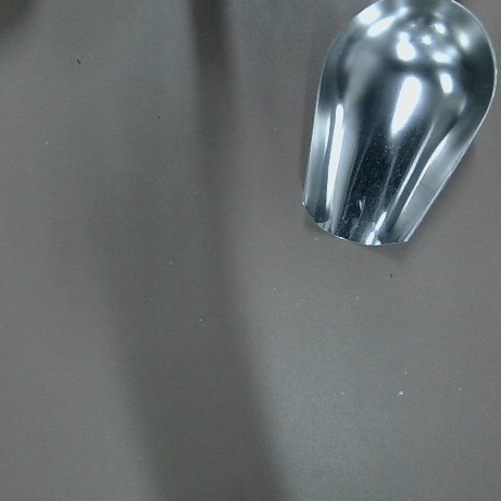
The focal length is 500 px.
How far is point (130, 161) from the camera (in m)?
0.337
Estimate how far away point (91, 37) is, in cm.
33.3
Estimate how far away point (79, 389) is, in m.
0.349
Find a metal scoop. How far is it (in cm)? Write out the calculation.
Pixel: (408, 85)
Edge pixels: (320, 87), (477, 130)
Span in pixels = sqrt((477 - 320)^2 + (130 - 87)^2) = 163 px
Real span: about 9.5 cm
Distance from the camera = focal length * real span / span in pixels = 500 * 9.5 / 163 = 29.1 cm
